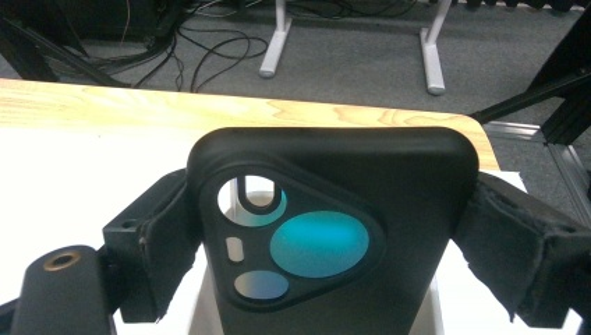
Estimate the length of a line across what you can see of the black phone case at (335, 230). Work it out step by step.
Actual size ≈ 7.2 cm
Opposite edges: (201, 232), (453, 230)
Size in pixels = √((453 − 201)² + (232 − 230)²) = 252 px
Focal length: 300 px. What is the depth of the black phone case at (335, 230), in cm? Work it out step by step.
Depth = focal length × actual size / size in pixels = 300 × 7.2 / 252 = 8.6 cm
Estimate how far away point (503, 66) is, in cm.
144.6
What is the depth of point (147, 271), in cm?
6.7
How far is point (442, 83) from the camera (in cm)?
130.0
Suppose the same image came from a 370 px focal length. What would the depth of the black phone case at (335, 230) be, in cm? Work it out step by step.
Depth = focal length × actual size / size in pixels = 370 × 7.2 / 252 = 10.6 cm
